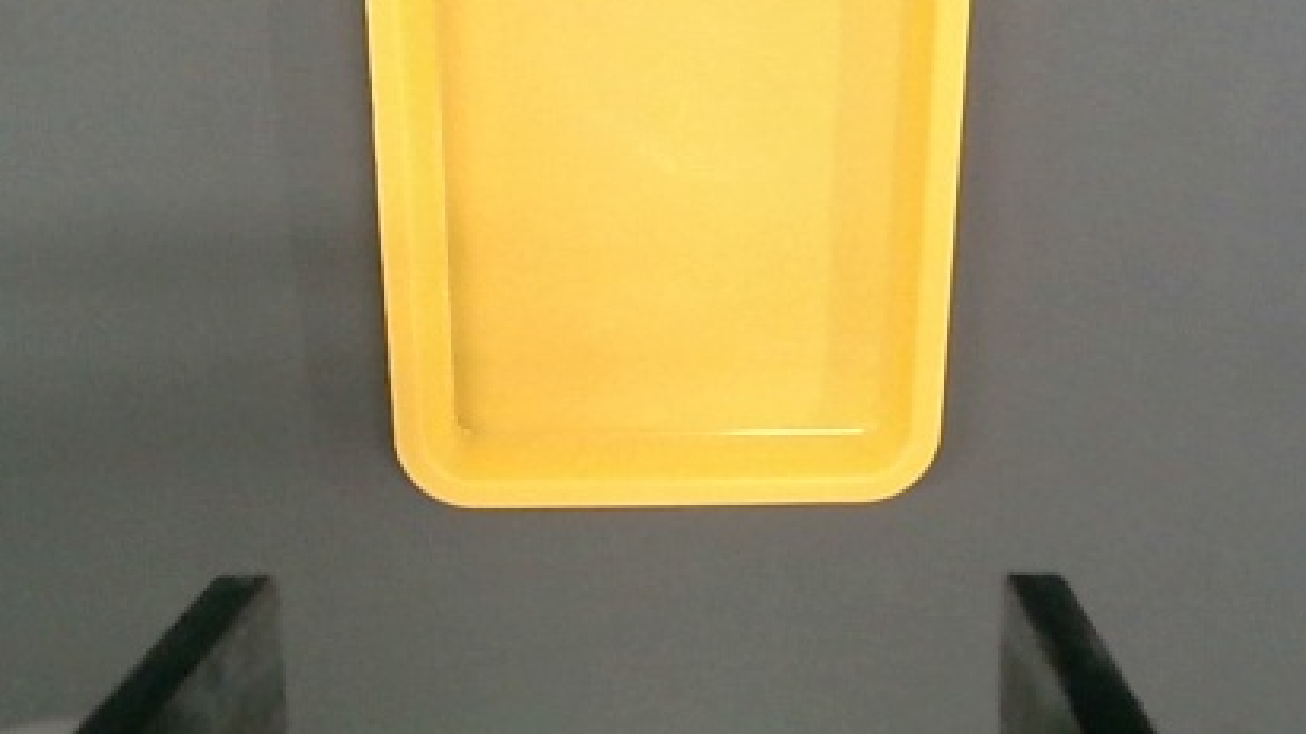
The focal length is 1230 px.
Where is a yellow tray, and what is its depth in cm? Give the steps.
Location: (672, 23)
Opposite edges: (376, 152), (958, 152)
Size in the image = 958 - 376 = 582 px
Real size ≈ 26.5 cm
Distance = focal length · real size / size in the image = 1230 · 26.5 / 582 = 56.0 cm
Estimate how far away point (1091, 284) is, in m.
0.62
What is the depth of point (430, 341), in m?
0.59
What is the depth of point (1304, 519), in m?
0.66
